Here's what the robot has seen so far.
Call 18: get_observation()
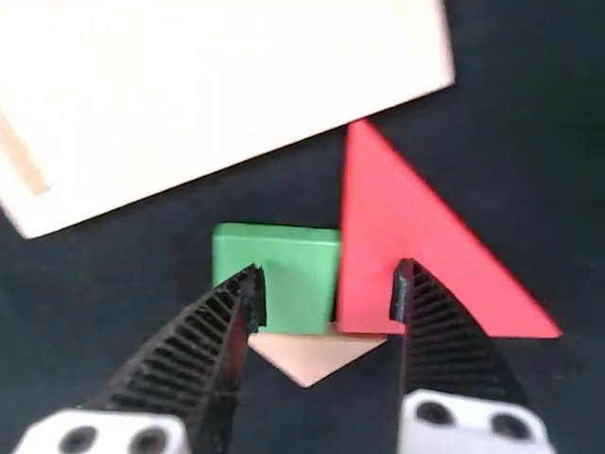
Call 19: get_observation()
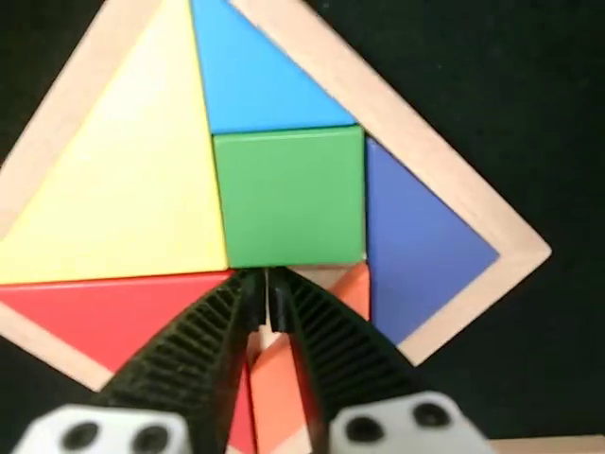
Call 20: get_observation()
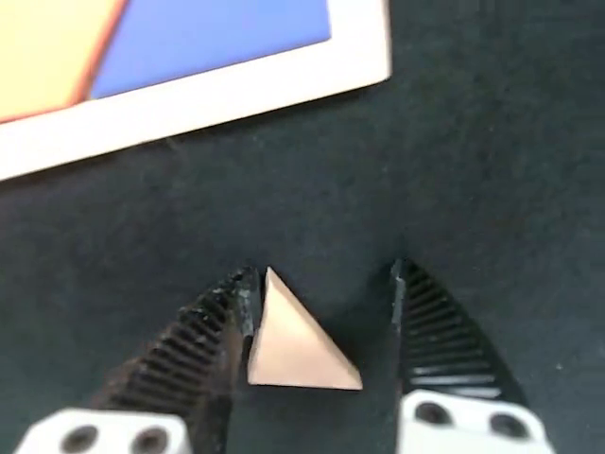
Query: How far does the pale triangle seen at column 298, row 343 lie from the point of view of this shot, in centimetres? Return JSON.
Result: {"estimate_cm": 12.2}
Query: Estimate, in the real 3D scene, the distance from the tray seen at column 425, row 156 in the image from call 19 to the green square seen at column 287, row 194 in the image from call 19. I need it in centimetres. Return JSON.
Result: {"estimate_cm": 3.7}
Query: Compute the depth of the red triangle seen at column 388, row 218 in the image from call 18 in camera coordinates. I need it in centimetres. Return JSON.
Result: {"estimate_cm": 12.2}
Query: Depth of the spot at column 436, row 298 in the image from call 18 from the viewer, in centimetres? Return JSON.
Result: {"estimate_cm": 10.7}
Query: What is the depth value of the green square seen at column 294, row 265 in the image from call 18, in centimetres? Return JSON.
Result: {"estimate_cm": 12.6}
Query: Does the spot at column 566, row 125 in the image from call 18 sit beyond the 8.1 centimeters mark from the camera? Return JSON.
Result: {"estimate": true}
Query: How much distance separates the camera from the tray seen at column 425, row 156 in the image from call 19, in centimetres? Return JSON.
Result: {"estimate_cm": 11.2}
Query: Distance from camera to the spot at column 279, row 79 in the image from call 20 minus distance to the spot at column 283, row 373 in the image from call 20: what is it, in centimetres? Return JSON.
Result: {"estimate_cm": -3.6}
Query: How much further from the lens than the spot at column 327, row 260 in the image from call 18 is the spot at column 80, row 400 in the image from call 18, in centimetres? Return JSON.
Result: {"estimate_cm": 4.1}
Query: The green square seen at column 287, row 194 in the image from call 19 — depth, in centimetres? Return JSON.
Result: {"estimate_cm": 11.3}
